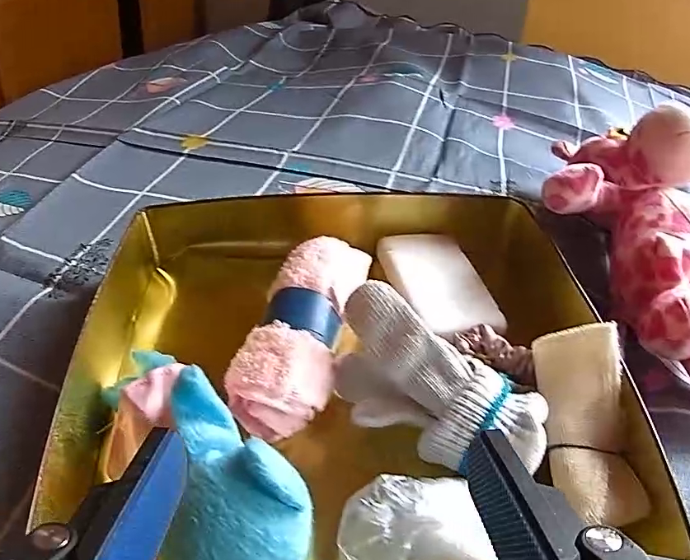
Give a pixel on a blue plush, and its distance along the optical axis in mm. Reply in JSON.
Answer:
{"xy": [230, 516], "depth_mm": 157}

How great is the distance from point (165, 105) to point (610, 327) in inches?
22.22

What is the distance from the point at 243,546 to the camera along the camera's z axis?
154 millimetres

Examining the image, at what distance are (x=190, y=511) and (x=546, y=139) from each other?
1.886 feet

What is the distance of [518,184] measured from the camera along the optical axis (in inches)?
18.72

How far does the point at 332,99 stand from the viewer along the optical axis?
606 mm

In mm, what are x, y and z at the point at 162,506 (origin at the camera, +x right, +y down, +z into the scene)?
(-39, 49, 97)

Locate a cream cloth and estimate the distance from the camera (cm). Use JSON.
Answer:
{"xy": [585, 417], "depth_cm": 22.3}

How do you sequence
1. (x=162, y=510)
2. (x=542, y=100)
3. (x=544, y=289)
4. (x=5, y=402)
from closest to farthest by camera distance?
(x=162, y=510), (x=5, y=402), (x=544, y=289), (x=542, y=100)

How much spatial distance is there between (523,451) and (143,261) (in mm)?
271

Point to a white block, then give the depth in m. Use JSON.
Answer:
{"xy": [440, 282], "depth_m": 0.322}

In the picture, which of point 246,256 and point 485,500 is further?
point 246,256

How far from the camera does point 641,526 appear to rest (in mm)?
191

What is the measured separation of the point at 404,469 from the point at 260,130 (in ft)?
1.36

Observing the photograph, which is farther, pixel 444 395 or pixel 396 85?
pixel 396 85

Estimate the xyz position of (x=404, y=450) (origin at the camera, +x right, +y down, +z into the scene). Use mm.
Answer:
(31, 89, 253)

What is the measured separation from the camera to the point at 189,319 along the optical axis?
1.061 feet

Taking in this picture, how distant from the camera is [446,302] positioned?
30.6 cm

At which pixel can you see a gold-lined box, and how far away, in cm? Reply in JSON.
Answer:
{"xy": [329, 206], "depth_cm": 35.3}

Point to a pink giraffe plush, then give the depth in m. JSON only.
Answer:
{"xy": [659, 268], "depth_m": 0.276}

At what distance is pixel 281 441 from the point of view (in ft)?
0.83

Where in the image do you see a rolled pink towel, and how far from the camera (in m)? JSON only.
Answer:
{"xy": [295, 340], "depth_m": 0.252}

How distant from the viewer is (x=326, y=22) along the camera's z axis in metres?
0.94
